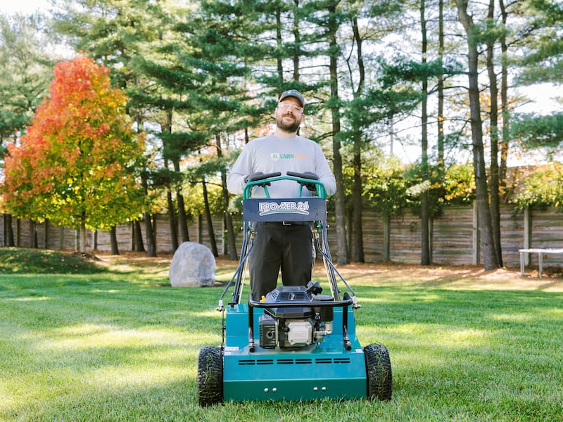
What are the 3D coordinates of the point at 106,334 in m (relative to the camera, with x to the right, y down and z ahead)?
(-1.68, 1.19, 5.55)

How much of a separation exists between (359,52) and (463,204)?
6.09 meters

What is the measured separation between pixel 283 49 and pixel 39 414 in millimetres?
14679

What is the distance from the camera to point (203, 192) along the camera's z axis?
22.6 metres

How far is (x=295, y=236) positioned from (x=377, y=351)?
3.10 feet

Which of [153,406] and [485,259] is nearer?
[153,406]

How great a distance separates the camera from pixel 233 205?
18096 mm

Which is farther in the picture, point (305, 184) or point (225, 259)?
point (225, 259)

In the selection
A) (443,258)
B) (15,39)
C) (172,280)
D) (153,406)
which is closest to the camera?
(153,406)

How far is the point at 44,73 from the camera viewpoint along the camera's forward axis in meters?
23.7

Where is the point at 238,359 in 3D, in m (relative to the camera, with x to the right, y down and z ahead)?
(-0.24, 0.82, 3.16)

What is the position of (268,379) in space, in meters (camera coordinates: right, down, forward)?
(-0.07, 0.91, 3.09)

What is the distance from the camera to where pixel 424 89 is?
1807cm

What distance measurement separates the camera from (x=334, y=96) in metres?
15.6

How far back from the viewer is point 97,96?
1728 centimetres

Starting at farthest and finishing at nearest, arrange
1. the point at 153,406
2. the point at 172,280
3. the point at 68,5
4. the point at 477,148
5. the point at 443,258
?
the point at 68,5, the point at 443,258, the point at 477,148, the point at 172,280, the point at 153,406

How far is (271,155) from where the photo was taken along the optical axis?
3.90 metres

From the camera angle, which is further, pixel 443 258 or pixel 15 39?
pixel 15 39

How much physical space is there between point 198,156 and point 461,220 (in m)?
10.3

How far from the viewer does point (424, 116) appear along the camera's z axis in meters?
17.8

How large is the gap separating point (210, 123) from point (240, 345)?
15130 millimetres

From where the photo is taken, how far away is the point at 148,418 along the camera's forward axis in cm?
292

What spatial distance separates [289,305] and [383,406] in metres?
0.73
